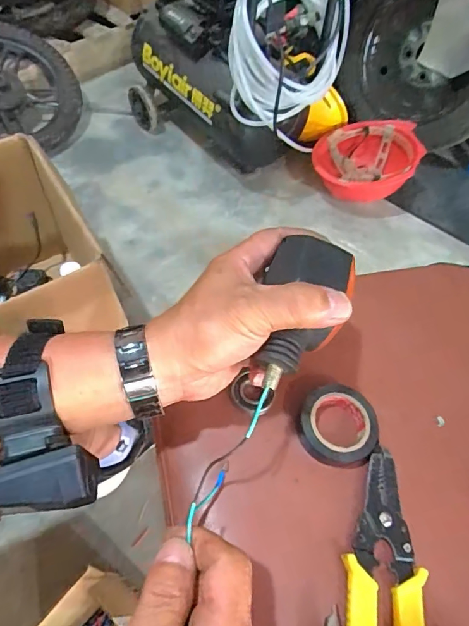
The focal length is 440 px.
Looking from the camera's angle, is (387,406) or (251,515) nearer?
(251,515)

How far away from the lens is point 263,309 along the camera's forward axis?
0.249 meters

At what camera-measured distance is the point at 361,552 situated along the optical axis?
289 millimetres

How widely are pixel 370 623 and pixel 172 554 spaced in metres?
0.133

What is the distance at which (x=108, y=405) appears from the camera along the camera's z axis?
26.4 cm

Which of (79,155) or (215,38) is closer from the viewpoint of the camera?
(215,38)

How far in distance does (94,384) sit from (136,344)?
0.108 ft

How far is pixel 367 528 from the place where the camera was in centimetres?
29.6

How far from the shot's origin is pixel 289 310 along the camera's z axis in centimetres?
24.9

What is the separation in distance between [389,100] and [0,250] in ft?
3.218

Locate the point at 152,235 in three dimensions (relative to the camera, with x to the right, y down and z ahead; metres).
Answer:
(-0.193, -0.181, 1.027)

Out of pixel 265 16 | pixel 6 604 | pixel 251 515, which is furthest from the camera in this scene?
pixel 265 16

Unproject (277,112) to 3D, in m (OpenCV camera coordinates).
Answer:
(0.082, -0.385, 0.843)

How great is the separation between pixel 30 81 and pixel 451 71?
1.078 meters

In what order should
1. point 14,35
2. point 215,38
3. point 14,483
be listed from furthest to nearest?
1. point 14,35
2. point 215,38
3. point 14,483

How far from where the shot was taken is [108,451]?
0.632 m

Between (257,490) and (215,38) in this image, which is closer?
(257,490)

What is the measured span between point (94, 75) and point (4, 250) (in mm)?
737

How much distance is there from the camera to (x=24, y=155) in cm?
73.4

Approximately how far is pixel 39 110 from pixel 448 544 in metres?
1.302

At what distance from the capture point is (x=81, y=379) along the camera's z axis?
25.6cm

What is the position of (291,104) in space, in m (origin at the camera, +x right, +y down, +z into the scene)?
(0.113, -0.411, 0.866)

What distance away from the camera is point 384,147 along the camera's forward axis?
3.505 ft
